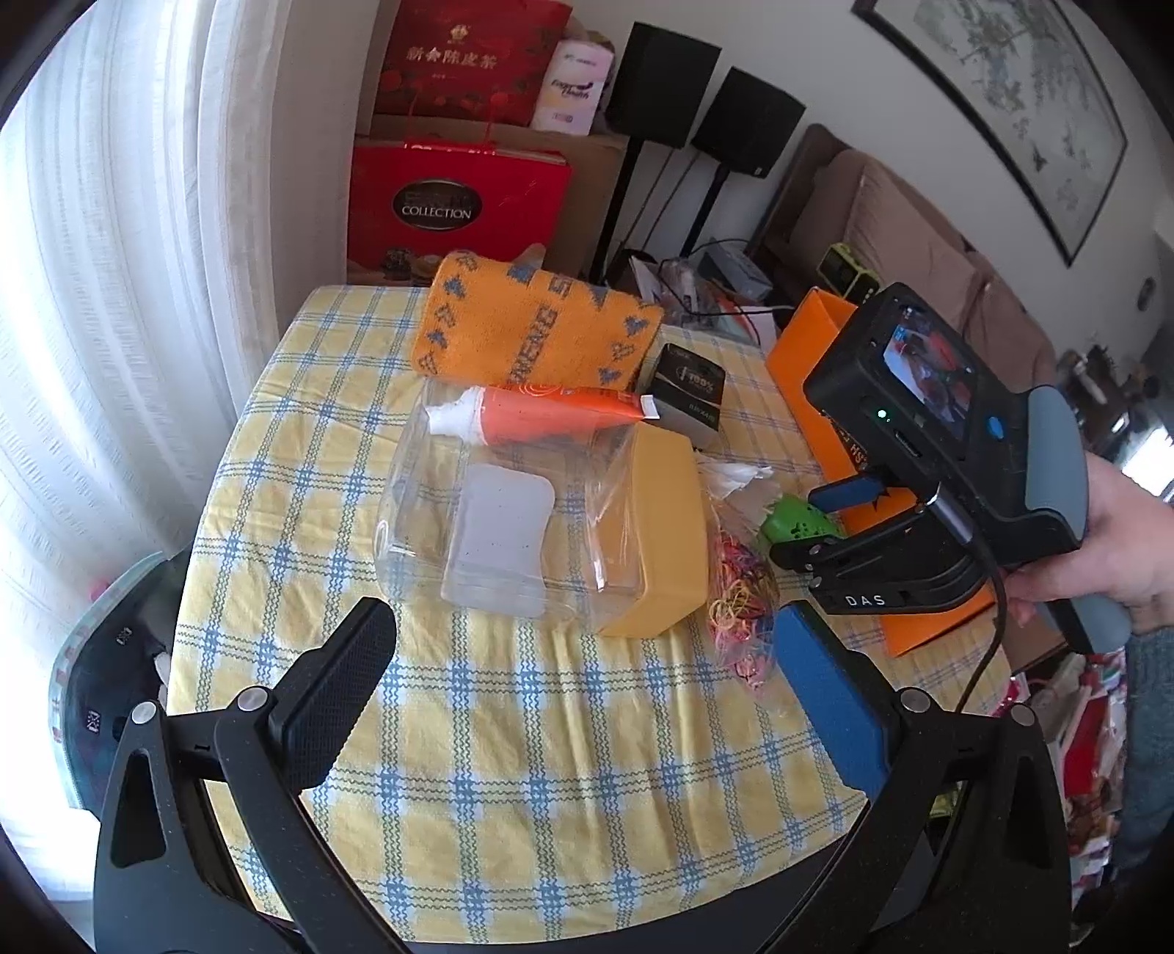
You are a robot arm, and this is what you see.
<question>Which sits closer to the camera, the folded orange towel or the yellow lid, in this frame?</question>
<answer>yellow lid</answer>
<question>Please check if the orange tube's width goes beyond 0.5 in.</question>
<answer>Yes</answer>
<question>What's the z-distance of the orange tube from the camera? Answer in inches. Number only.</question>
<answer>8.6</answer>
